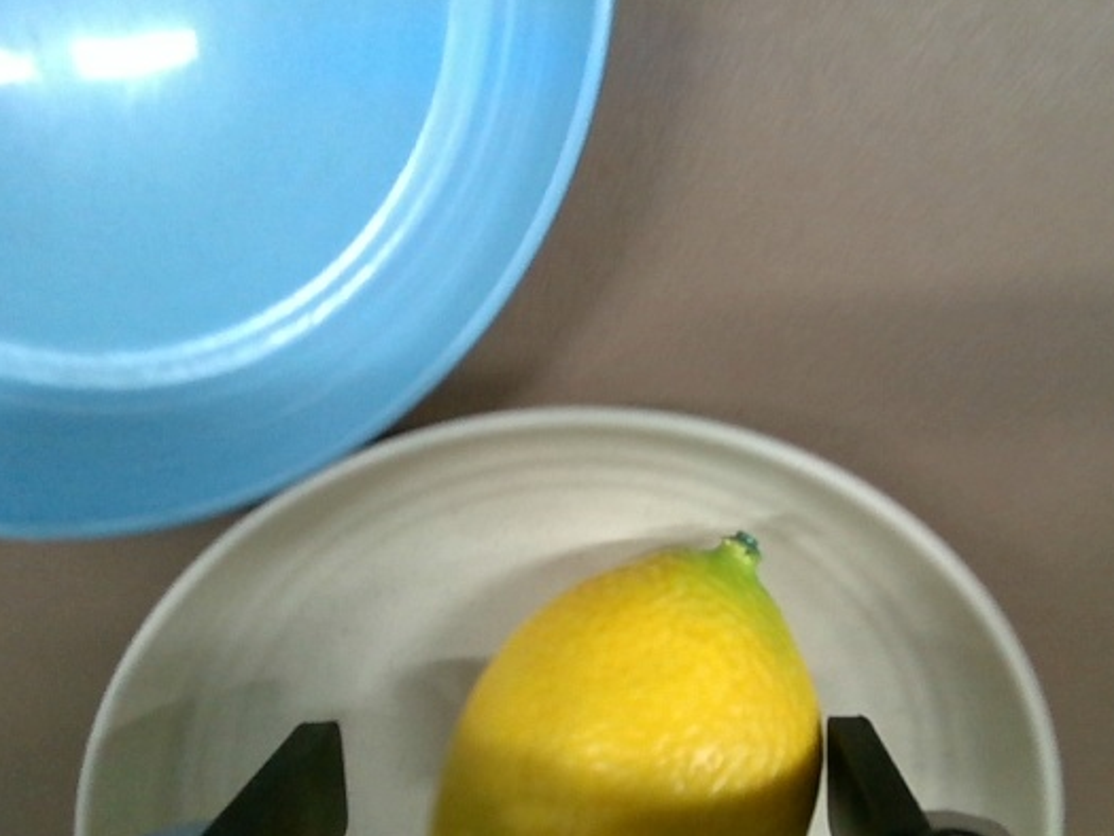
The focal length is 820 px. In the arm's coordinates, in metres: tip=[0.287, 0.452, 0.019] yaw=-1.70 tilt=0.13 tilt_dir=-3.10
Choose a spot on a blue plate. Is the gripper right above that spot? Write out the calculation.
Blue plate: at (266, 153)
Going straight down, the gripper lands at: (587, 730)
Error right in the picture ≈ -0.054 m
Error up in the picture ≈ 0.111 m
Picture right, in the arm's axes = (cos(yaw), sin(yaw)) = (cos(-1.70), sin(-1.70)) = (-0.129, -0.992)
Picture up, in the arm's axes = (-sin(yaw), cos(yaw)) = (0.992, -0.129)
Move = error right × picture right + error up × picture up = -0.054 × (-0.129, -0.992) + 0.111 × (0.992, -0.129) = (0.117, 0.039) m
New position = tip + move = (0.287, 0.452) + (0.117, 0.039) = (0.404, 0.491) m
Distance to move = √(0.117² + 0.039²) = 0.123 m
Lined up (within 0.02 m)? 0.123 ≥ 0.02, so no
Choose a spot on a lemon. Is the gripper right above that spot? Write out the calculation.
Lemon: at (633, 767)
Going straight down, the gripper lands at: (587, 730)
Error right in the picture ≈ 0.009 m
Error up in the picture ≈ 0.017 m (measured parallel to the ground, though from here the point appears below the landing spot)
Picture right, in the arm's axes = (cos(yaw), sin(yaw)) = (cos(-1.70), sin(-1.70)) = (-0.129, -0.992)
Picture up, in the arm's axes = (-sin(yaw), cos(yaw)) = (0.992, -0.129)
Move = error right × picture right + error up × picture up = 0.009 × (-0.129, -0.992) + 0.017 × (0.992, -0.129) = (0.016, -0.011) m
New position = tip + move = (0.287, 0.452) + (0.016, -0.011) = (0.303, 0.441) m
Distance to move = √(0.016² + (-0.011)²) = 0.019 m
Lined up (within 0.02 m)? 0.019 < 0.02, so yes
